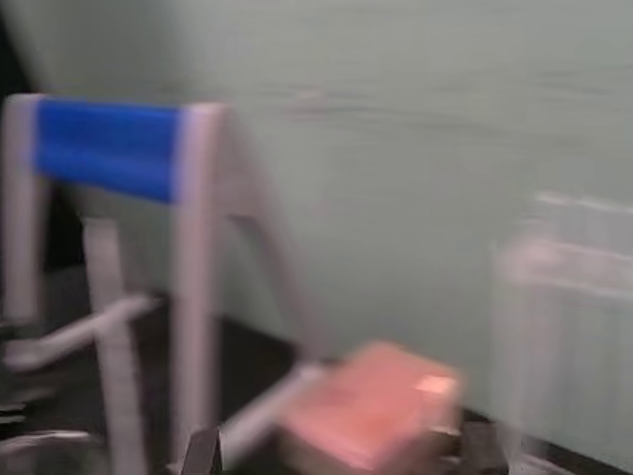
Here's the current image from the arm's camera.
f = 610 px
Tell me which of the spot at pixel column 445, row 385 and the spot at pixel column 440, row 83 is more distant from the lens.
the spot at pixel column 440, row 83

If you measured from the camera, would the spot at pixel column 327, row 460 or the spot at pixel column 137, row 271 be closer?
the spot at pixel column 327, row 460

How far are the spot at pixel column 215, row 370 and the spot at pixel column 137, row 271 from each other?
19.2cm

